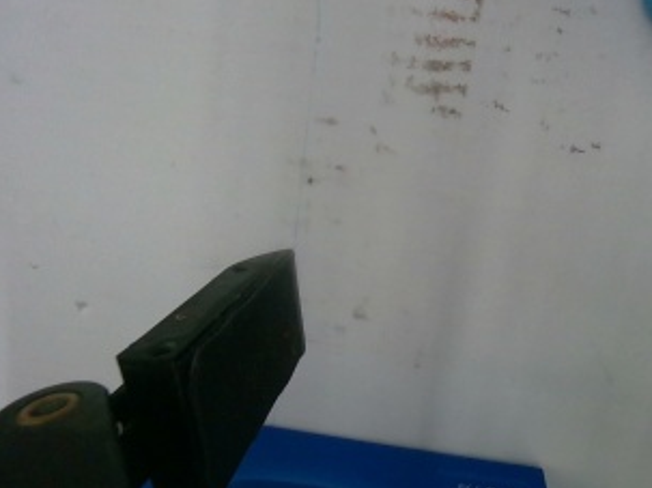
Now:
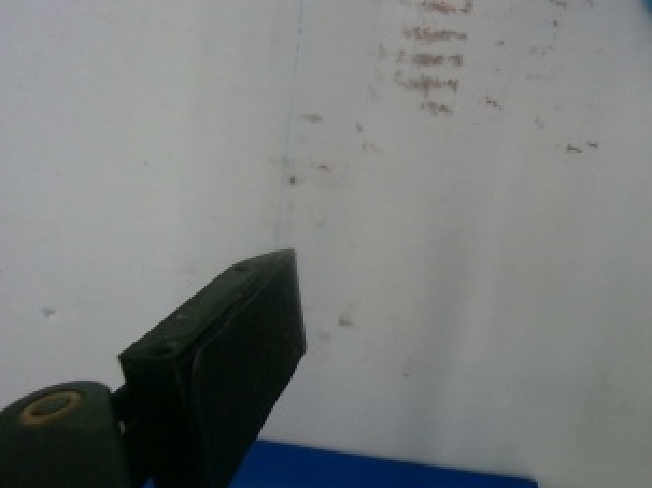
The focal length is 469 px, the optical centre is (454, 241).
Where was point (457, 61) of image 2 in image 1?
[466, 67]
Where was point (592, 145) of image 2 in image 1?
[595, 146]
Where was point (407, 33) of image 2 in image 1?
[419, 40]
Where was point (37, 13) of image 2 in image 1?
[74, 25]
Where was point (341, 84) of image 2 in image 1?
[356, 89]
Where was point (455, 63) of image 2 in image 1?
[464, 69]
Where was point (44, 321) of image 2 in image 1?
[76, 313]
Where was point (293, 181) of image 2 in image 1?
[311, 181]
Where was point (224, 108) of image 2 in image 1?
[246, 112]
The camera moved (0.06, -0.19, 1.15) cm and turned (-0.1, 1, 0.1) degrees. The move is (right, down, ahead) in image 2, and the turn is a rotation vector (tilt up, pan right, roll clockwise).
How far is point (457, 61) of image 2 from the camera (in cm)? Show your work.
Match in image 1: (466, 67)
Lens distortion: small
With the camera's turn undone = (466, 67) rotated by (0.1, -1, -0.1) degrees = (458, 66)
Shift in y = 66 − 61 = 5 px, too small to triangulate
Depth by eye ≈ 21.9 cm
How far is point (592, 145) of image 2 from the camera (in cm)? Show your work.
Match in image 1: (595, 146)
Lens distortion: small
With the camera's turn undone = (595, 146) rotated by (0.1, -1, -0.1) degrees = (586, 145)
Shift in x = 586 − 592 = -6 px, too small to triangulate
Depth by eye ≈ 22.6 cm
